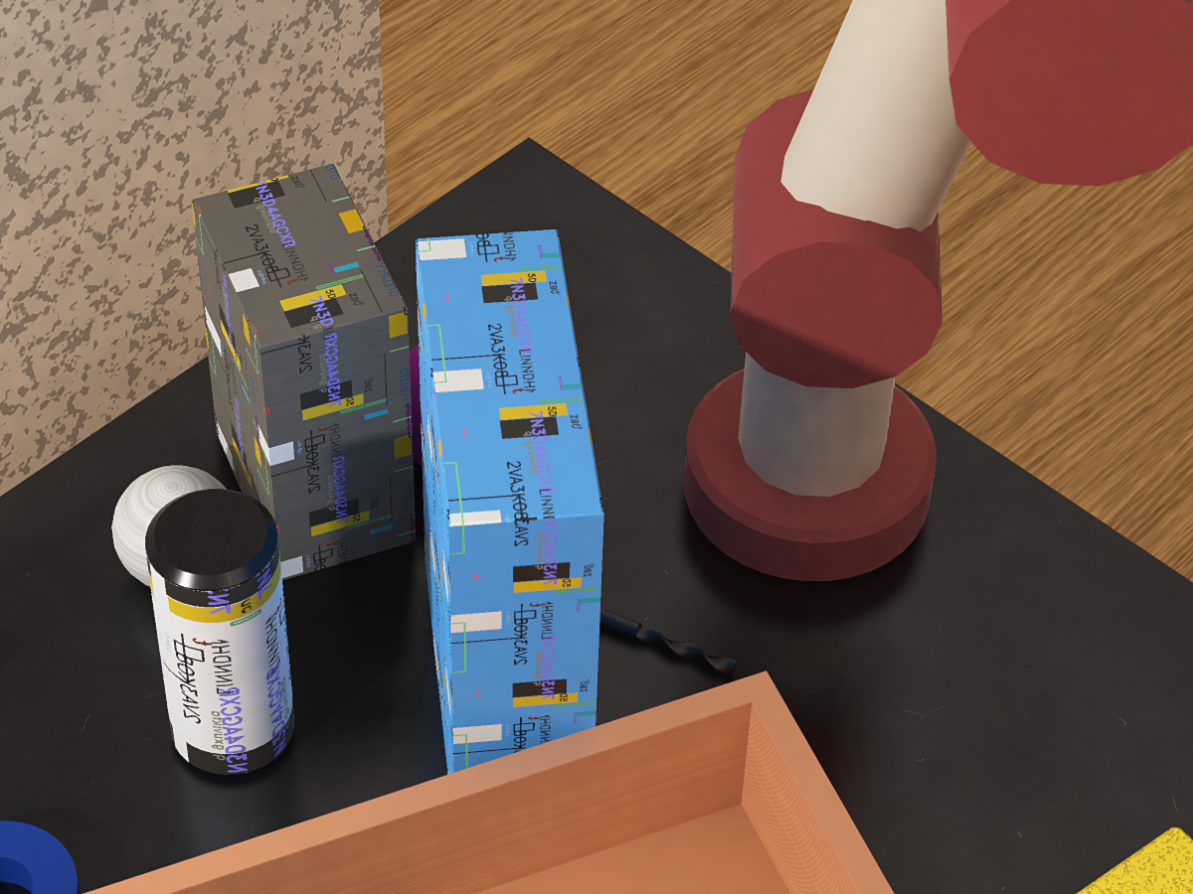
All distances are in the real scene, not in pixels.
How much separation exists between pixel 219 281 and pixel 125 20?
23.4 centimetres

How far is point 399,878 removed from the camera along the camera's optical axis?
1.189 m

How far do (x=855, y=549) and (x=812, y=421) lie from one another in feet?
0.226

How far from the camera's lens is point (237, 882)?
1.145 meters

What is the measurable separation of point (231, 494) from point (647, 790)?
210 millimetres

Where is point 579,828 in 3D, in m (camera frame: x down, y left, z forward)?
(0.158, 0.007, 1.217)

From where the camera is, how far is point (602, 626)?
4.320 feet

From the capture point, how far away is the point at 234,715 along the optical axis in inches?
48.23

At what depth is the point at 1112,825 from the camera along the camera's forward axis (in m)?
1.255

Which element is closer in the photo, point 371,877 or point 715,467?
point 371,877

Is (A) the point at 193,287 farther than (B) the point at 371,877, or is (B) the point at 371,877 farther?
(A) the point at 193,287

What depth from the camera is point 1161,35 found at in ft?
3.006

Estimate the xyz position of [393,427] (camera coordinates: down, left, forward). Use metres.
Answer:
(-0.008, 0.089, 1.287)

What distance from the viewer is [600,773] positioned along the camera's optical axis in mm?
1193

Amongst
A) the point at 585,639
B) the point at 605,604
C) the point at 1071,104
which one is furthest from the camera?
the point at 605,604

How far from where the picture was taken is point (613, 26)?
266.7 cm

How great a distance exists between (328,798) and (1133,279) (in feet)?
4.484
